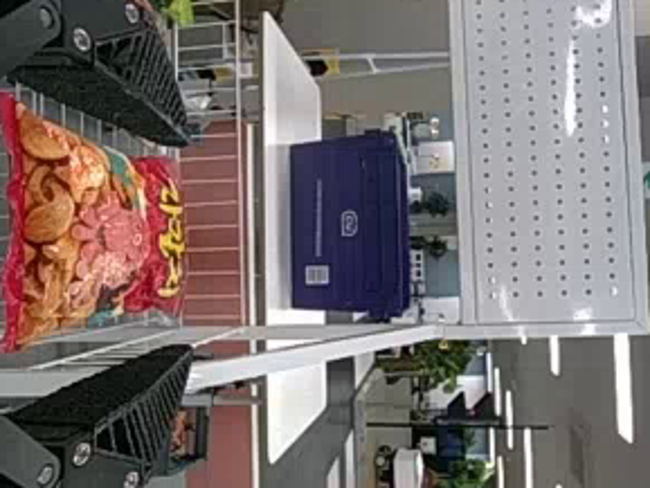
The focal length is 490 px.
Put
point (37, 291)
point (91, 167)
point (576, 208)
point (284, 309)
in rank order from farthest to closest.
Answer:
point (284, 309)
point (576, 208)
point (91, 167)
point (37, 291)

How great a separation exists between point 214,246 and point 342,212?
1.405 feet

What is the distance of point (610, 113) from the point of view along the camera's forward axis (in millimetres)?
482

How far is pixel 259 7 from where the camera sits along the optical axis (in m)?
1.706

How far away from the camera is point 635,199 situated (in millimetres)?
471

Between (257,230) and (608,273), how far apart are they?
987mm

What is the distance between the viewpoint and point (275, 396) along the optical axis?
1.355m

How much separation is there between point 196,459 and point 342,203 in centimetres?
127.1

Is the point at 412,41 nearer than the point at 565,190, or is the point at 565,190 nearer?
the point at 565,190

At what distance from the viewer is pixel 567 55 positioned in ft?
1.622

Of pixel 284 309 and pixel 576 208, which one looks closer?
pixel 576 208

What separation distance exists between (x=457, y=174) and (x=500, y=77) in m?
0.114

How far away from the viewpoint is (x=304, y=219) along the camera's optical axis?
4.796ft

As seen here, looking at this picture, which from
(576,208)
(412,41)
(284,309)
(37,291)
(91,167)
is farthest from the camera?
(412,41)

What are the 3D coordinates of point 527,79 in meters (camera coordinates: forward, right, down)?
(0.502, 0.217, -0.176)

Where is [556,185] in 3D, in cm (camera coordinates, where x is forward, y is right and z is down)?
(49.2, 24.4, -6.2)

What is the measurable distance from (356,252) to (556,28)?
0.951 meters

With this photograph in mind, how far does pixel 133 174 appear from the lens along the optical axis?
0.460 metres

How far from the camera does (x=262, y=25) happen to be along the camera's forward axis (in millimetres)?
1361

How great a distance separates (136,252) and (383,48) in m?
2.105

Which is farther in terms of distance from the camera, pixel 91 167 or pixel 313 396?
pixel 313 396

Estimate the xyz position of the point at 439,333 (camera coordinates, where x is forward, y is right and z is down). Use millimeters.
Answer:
(507, 122, 95)

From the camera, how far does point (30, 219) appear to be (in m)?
0.366
